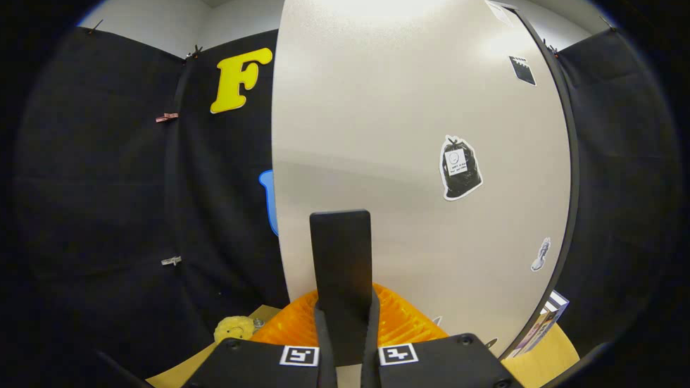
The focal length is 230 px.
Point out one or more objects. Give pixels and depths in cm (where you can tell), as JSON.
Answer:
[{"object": "tabletop", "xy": [548, 359]}, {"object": "white shoe cabinet door", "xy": [415, 137], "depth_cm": 14.9}]

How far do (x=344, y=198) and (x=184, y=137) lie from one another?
60.0 cm

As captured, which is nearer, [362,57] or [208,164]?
[362,57]

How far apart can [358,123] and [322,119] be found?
2.4 centimetres

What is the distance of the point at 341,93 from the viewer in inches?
5.70

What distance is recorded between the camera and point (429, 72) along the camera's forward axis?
0.14m

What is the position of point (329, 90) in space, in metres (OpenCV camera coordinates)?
(-0.011, -0.082, 0.144)

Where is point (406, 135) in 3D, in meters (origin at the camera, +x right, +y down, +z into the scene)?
(0.042, -0.045, 0.148)

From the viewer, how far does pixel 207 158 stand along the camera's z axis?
20.78 inches

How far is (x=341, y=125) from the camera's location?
5.79 inches

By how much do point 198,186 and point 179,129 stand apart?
8.01 inches

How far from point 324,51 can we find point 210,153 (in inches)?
20.47

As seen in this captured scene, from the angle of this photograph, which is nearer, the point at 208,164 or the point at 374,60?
the point at 374,60

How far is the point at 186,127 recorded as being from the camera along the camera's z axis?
0.51 meters

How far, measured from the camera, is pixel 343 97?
14.5cm

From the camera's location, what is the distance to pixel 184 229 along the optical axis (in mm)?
508

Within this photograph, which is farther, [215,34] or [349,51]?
[215,34]

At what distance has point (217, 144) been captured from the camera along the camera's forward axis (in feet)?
1.76
